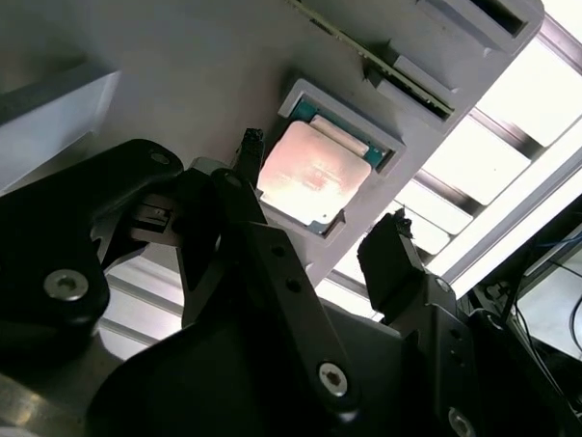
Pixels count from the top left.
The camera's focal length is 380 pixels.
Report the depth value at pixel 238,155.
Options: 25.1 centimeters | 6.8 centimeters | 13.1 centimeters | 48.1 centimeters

13.1 centimeters

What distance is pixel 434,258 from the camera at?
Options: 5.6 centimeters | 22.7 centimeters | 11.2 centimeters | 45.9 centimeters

22.7 centimeters

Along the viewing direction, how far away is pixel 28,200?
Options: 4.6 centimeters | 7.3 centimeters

7.3 centimeters

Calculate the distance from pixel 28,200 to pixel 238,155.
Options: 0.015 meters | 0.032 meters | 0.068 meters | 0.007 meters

0.068 meters

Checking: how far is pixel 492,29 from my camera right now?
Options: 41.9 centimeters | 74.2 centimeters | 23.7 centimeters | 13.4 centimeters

13.4 centimeters

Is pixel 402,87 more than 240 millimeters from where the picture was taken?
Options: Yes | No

No

